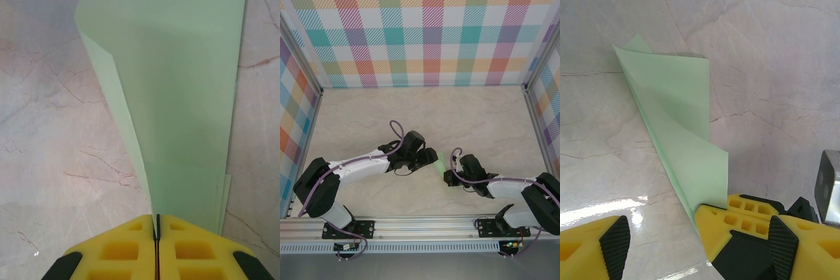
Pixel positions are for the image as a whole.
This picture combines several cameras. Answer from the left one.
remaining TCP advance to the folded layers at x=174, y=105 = 3.9 cm
